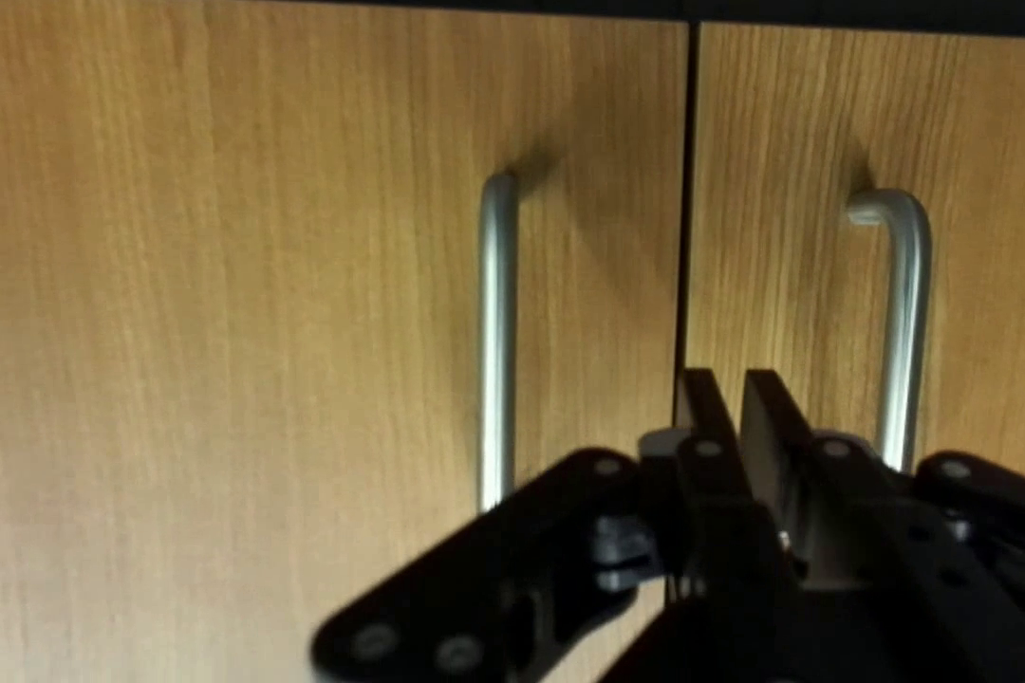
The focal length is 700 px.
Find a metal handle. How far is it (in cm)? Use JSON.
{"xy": [879, 207], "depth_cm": 18.7}
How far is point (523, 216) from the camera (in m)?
0.200
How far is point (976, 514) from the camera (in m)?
0.111
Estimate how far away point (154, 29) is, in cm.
18.6
